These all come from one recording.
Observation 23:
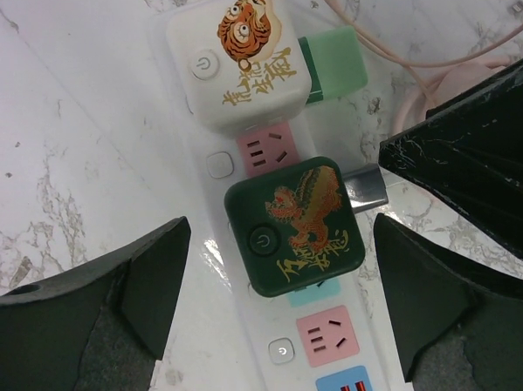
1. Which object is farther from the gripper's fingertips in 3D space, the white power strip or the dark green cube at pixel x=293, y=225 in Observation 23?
white power strip
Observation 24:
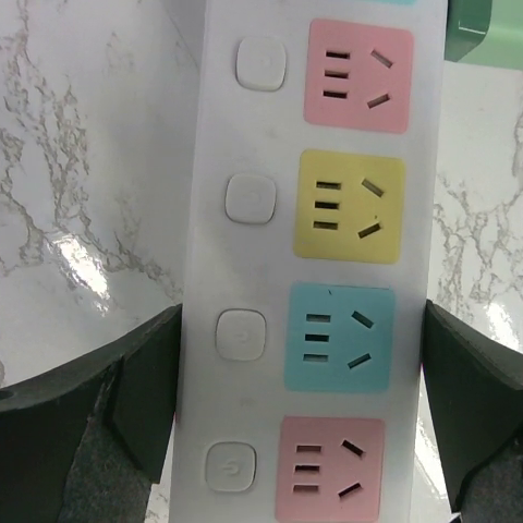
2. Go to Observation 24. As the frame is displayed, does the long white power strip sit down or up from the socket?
up
